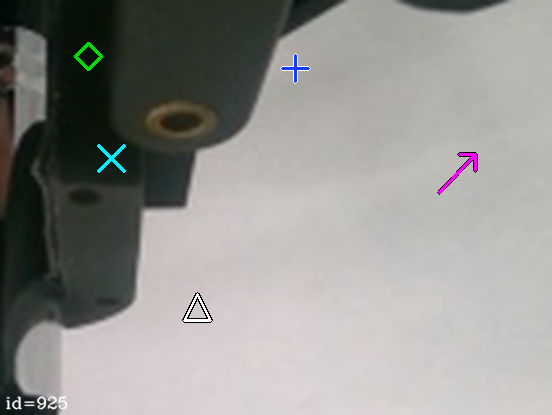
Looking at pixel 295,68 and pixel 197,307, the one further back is pixel 197,307.
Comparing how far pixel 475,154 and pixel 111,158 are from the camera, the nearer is pixel 111,158.
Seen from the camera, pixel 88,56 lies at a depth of 0.08 m.
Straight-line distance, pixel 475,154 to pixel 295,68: 0.05 m.
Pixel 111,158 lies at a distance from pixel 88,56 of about 0.01 m.
